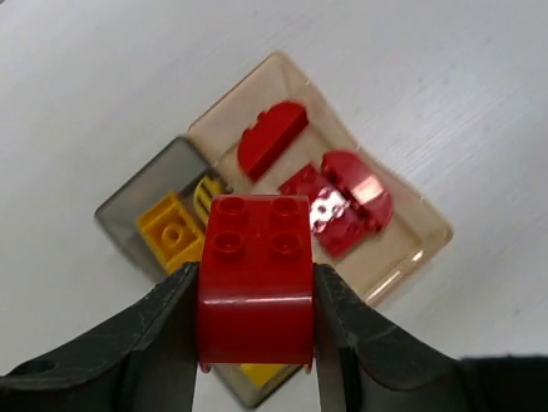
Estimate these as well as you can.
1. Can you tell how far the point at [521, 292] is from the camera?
about 32.9 centimeters
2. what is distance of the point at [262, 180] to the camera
about 36.4 centimeters
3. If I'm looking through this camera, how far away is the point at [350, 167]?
about 32.2 centimeters
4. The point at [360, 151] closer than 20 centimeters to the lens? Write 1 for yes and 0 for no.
0
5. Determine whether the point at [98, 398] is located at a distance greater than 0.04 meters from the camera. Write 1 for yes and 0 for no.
1
